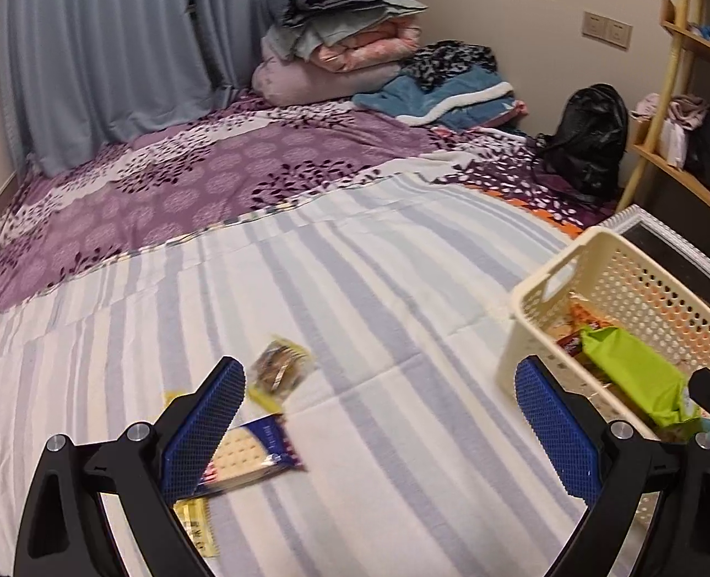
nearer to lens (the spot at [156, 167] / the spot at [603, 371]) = the spot at [603, 371]
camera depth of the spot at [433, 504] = 220 mm
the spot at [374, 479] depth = 239 mm
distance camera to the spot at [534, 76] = 901 mm
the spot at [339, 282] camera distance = 405 mm
